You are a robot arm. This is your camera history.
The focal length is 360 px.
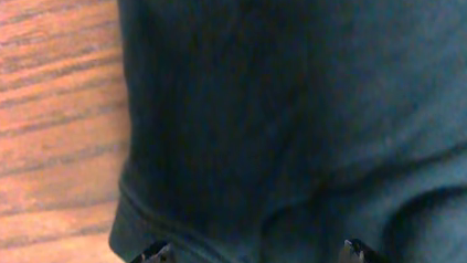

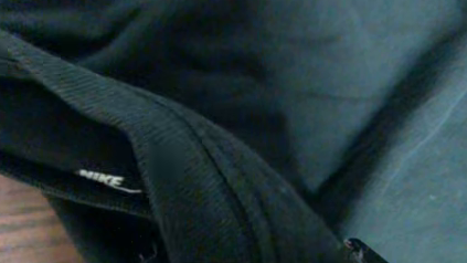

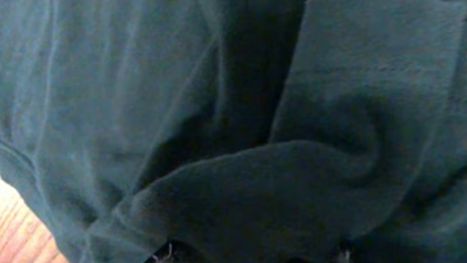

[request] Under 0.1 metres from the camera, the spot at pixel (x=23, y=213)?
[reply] No.
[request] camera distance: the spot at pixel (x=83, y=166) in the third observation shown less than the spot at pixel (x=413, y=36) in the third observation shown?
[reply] No.
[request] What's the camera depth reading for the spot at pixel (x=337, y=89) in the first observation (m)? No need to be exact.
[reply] 0.11 metres.
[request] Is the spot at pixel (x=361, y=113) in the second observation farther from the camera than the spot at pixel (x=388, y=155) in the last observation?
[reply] Yes.
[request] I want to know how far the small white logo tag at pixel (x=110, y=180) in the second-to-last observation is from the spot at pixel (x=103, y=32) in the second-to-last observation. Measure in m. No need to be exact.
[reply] 0.04 metres.
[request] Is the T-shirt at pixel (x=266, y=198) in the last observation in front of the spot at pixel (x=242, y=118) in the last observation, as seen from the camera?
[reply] Yes.
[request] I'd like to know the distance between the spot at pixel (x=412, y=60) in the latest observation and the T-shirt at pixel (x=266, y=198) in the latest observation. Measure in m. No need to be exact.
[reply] 0.06 metres.
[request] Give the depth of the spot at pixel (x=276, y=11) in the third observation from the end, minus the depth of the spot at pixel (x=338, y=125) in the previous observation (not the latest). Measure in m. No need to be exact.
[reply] -0.02 metres.
